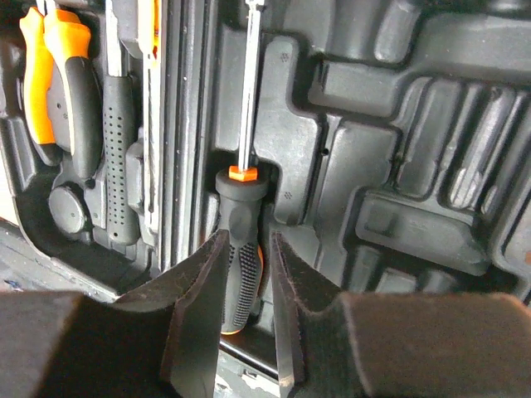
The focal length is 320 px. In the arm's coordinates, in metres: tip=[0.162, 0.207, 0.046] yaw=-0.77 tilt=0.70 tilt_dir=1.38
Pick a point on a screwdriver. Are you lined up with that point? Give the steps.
Screwdriver: pixel (239, 217)
Going straight down, the gripper lands at: (256, 233)
Offset right in the picture ≈ -0.007 m
Offset up in the picture ≈ 0.009 m
Picture right, in the arm's axes = (cos(yaw), sin(yaw)) = (cos(-0.77), sin(-0.77)) = (0.718, -0.696)
Picture up, in the arm's axes = (-sin(yaw), cos(yaw)) = (0.696, 0.718)
Move = offset right × picture right + offset up × picture up = -0.007 × (0.718, -0.696) + 0.009 × (0.696, 0.718) = (0.001, 0.011) m
New position = tip + move = (0.162, 0.207) + (0.001, 0.011) = (0.163, 0.218) m
Distance to move = √(0.001² + 0.011²) = 0.011 m
Lined up (within 0.02 m)? 0.011 < 0.02, so yes
